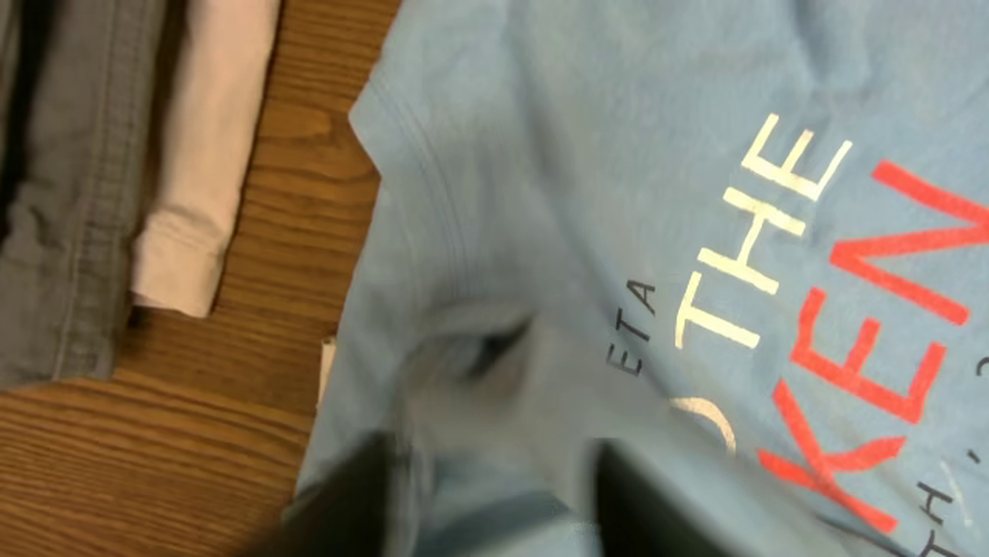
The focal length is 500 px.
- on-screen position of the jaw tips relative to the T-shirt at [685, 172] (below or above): below
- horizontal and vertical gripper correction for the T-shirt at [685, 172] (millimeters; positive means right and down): [+71, -26]
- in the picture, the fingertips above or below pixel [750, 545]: above
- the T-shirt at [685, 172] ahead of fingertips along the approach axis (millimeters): 115
